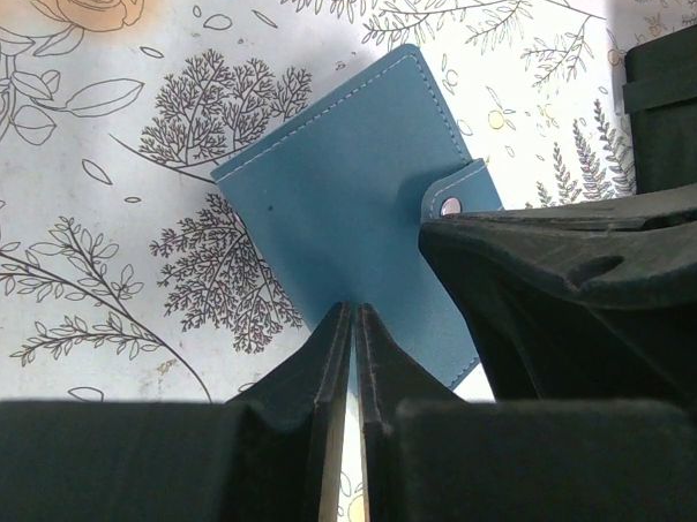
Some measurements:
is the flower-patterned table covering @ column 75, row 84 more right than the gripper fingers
no
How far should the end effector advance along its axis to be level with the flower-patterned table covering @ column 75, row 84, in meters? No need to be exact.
0.03 meters
